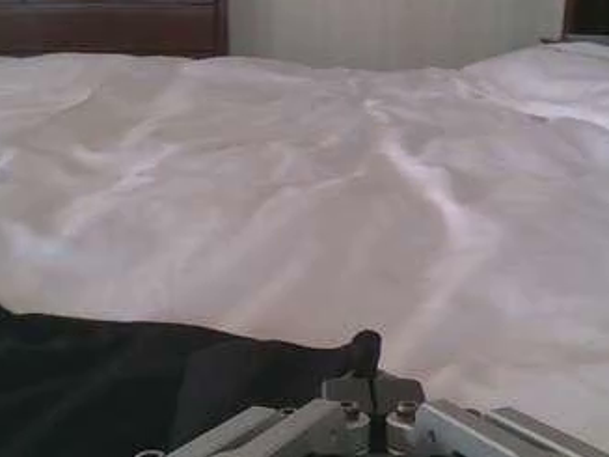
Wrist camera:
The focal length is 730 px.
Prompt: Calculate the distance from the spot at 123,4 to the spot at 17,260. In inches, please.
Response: 93.1 inches

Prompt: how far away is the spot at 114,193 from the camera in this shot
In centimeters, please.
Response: 57.1 centimeters

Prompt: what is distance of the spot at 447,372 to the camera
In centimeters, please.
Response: 35.2 centimeters

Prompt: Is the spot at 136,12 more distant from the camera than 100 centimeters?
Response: yes

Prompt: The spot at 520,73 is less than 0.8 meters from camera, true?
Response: no

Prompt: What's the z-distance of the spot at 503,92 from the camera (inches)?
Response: 42.9 inches

